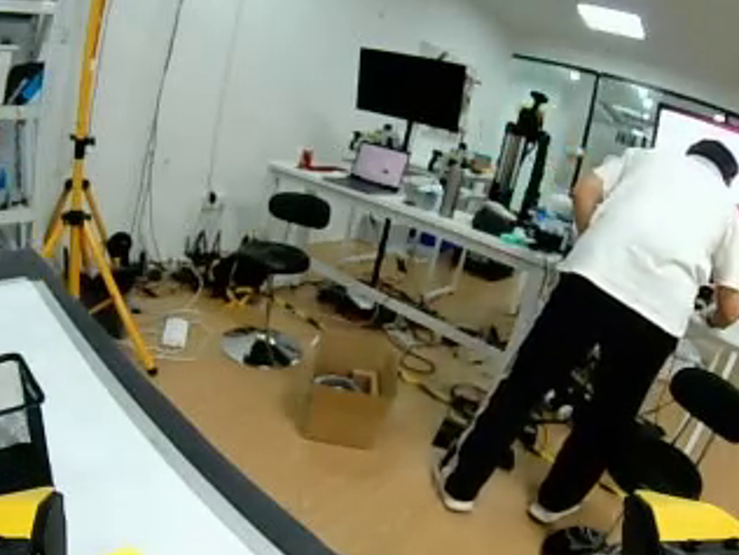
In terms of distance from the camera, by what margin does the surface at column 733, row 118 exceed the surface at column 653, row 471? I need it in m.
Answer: 3.3 metres.
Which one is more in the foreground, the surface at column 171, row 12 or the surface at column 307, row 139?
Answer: The surface at column 171, row 12.
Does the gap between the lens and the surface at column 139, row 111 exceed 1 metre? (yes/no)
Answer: Yes.
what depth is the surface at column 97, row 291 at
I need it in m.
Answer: 2.0 metres.
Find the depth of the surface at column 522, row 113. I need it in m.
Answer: 4.0 metres.
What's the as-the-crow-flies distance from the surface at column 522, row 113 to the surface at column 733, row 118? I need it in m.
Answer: 2.9 metres.
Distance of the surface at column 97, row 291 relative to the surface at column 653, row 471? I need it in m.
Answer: 2.2 metres.
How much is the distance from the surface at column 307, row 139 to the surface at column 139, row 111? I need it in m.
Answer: 1.3 metres.
